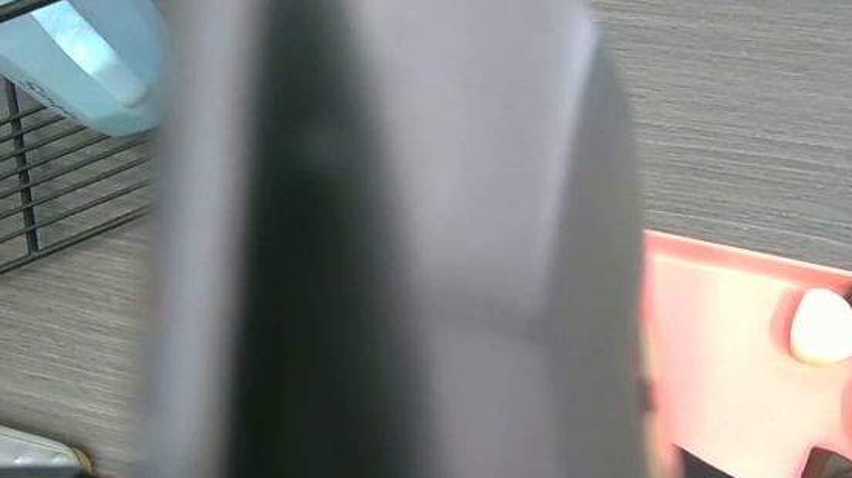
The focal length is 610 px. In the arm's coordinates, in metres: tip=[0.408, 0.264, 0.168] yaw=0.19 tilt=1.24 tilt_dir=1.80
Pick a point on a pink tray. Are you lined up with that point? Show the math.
Pink tray: pixel (738, 403)
Where the gripper would land if it went straight down: (525, 466)
Gap right in the picture ≈ 0.100 m
Gap up in the picture ≈ 0.029 m
Picture right, in the arm's axes = (cos(yaw), sin(yaw)) = (cos(0.19), sin(0.19)) = (0.982, 0.189)
Picture up, in the arm's axes = (-sin(yaw), cos(yaw)) = (-0.189, 0.982)
Move = gap right × picture right + gap up × picture up = 0.100 × (0.982, 0.189) + 0.029 × (-0.189, 0.982) = (0.093, 0.047) m
Target = tip + move = (0.408, 0.264) + (0.093, 0.047) = (0.501, 0.311) m
Length of the move = √(0.093² + 0.047²) = 0.104 m
Lined up (within 0.02 m)? 0.104 ≥ 0.02, so no
